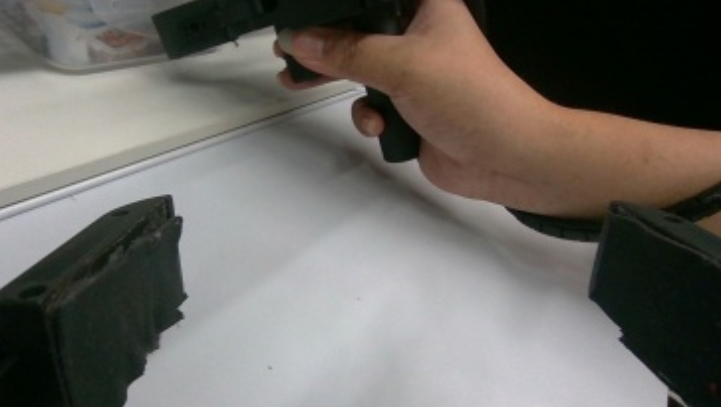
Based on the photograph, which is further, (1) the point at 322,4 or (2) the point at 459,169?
(2) the point at 459,169

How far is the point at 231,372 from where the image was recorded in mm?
151

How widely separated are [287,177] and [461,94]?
0.344 ft

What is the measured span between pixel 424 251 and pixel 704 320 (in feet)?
0.537

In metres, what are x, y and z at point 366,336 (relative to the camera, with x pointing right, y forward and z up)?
(0.002, 0.181, -0.056)

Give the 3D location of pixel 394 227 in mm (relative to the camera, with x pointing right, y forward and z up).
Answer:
(18, 239, -13)

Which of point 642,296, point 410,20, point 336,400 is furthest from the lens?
point 410,20

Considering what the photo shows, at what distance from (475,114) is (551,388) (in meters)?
0.126

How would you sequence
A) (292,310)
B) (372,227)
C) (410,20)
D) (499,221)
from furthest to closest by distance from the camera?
(499,221) → (372,227) → (410,20) → (292,310)

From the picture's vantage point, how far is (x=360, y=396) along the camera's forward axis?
16.0 centimetres

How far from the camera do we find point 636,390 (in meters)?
0.208

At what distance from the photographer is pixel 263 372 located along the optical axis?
0.155 m

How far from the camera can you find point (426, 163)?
237 millimetres

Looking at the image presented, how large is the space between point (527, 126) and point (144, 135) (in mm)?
179

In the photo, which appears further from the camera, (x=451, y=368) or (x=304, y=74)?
(x=304, y=74)

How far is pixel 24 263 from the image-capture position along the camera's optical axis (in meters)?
0.154

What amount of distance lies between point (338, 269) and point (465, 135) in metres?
0.085

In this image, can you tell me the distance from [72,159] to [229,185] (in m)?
0.070

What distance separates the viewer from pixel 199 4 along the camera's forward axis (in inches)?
8.18

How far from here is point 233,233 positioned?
198mm

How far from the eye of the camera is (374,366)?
172 millimetres

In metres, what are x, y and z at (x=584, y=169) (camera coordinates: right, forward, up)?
(0.101, 0.196, 0.015)
